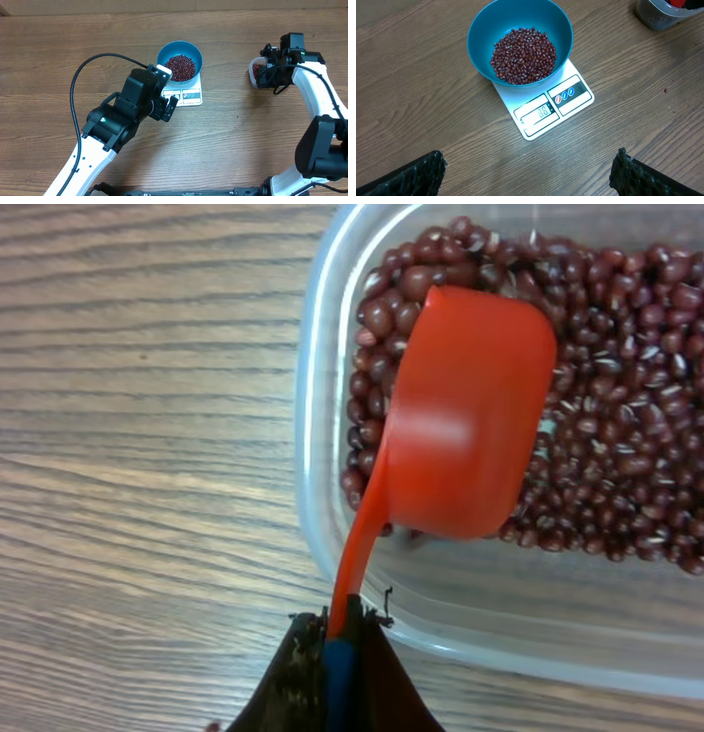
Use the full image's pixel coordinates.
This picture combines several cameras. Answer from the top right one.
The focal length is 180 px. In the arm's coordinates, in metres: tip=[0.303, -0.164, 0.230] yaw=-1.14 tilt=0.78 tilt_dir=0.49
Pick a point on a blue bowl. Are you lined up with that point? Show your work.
Blue bowl: at (478, 37)
Spot straight below the gripper: (536, 158)
Error right in the image ~ -0.099 m
Error up in the image ~ 0.195 m
Image right, in the arm's axes = (cos(yaw), sin(yaw)) = (cos(-1.14), sin(-1.14)) = (0.418, -0.909)
Image up, in the arm's axes = (-sin(yaw), cos(yaw)) = (0.909, 0.418)
Move = error right * image right + error up * image up = -0.099 * (0.418, -0.909) + 0.195 * (0.909, 0.418) = (0.136, 0.172) m
New position = tip + move = (0.303, -0.164) + (0.136, 0.172) = (0.439, 0.008) m
Distance to move = sqrt(0.136**2 + 0.172**2) = 0.219 m
Lined up (within 0.02 m)? 0.219 >= 0.02, so no
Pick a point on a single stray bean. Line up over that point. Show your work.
Single stray bean: at (666, 91)
Spot straight below the gripper: (536, 158)
Error right in the image ~ 0.253 m
Error up in the image ~ 0.126 m
Image right, in the arm's axes = (cos(yaw), sin(yaw)) = (cos(-1.14), sin(-1.14)) = (0.418, -0.909)
Image up, in the arm's axes = (-sin(yaw), cos(yaw)) = (0.909, 0.418)
Move = error right * image right + error up * image up = 0.253 * (0.418, -0.909) + 0.126 * (0.909, 0.418) = (0.220, -0.177) m
New position = tip + move = (0.303, -0.164) + (0.220, -0.177) = (0.523, -0.341) m
Distance to move = sqrt(0.220**2 + (-0.177)**2) = 0.282 m
Already lined up (within 0.02 m)? 0.282 >= 0.02, so no
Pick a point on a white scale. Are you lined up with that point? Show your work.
White scale: at (574, 93)
Spot straight below the gripper: (536, 158)
Error right in the image ~ 0.071 m
Error up in the image ~ 0.117 m
Image right, in the arm's axes = (cos(yaw), sin(yaw)) = (cos(-1.14), sin(-1.14)) = (0.418, -0.909)
Image up, in the arm's axes = (-sin(yaw), cos(yaw)) = (0.909, 0.418)
Move = error right * image right + error up * image up = 0.071 * (0.418, -0.909) + 0.117 * (0.909, 0.418) = (0.136, -0.016) m
New position = tip + move = (0.303, -0.164) + (0.136, -0.016) = (0.439, -0.180) m
Distance to move = sqrt(0.136**2 + (-0.016)**2) = 0.137 m
Lined up (within 0.02 m)? 0.137 >= 0.02, so no
